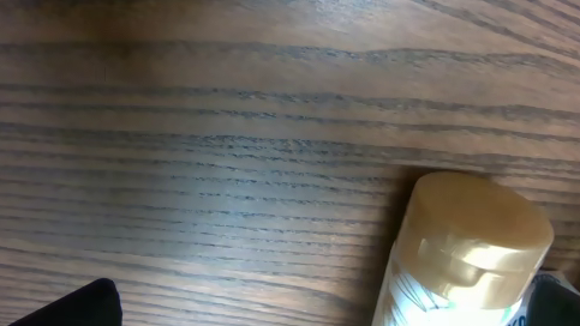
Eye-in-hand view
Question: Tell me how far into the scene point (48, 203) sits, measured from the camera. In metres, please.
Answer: 0.145 metres

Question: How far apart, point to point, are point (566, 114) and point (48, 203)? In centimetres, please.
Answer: 19.6 centimetres

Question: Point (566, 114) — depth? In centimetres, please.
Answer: 14.3 centimetres

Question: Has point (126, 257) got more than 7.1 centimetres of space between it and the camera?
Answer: Yes

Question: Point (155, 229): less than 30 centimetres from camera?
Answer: Yes

